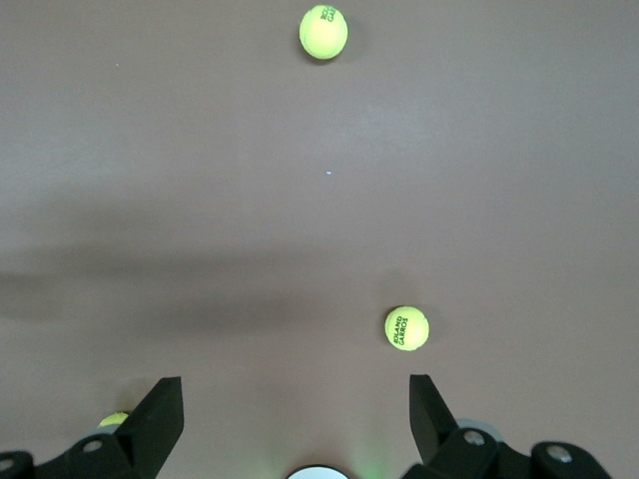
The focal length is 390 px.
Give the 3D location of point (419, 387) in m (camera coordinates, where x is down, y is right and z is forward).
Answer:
(0.054, 0.036, 0.143)

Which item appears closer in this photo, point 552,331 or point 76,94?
point 76,94

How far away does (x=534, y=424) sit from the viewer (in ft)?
2.218

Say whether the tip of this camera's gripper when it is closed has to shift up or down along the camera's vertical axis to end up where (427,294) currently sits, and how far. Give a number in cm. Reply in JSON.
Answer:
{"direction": "down", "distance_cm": 3.0}

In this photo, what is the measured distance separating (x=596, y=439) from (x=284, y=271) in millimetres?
627

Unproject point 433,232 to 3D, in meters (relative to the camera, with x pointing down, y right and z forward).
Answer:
(-0.015, 0.181, 0.625)

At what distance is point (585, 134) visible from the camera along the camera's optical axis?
1.961 feet

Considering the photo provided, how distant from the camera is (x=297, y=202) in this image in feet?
2.034

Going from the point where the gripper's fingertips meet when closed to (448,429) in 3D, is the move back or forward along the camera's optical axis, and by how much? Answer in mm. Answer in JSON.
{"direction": "back", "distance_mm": 49}

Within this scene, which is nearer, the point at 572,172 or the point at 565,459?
the point at 565,459

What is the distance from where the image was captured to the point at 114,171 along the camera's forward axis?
61.6 centimetres

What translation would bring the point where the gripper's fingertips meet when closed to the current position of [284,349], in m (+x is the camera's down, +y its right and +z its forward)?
(0.126, -0.054, 0.495)

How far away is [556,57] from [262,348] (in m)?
0.657

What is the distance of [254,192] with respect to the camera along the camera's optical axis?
0.618 meters

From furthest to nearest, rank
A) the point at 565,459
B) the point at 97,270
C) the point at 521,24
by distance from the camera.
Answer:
the point at 97,270 > the point at 521,24 > the point at 565,459

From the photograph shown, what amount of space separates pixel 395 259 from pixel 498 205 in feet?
0.609

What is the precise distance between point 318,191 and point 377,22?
268 mm

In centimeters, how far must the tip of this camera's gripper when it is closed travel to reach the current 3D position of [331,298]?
48.2

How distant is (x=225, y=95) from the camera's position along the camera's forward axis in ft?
1.955

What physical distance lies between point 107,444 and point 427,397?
3.82 inches

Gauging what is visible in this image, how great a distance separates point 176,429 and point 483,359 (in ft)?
2.048

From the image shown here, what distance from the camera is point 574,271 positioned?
2.074ft

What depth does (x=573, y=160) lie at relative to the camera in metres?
0.604

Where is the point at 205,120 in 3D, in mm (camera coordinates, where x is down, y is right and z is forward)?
(-189, -182, 602)

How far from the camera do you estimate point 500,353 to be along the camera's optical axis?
0.656 meters

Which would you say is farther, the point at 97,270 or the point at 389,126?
the point at 97,270

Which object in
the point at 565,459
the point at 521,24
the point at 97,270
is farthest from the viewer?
the point at 97,270
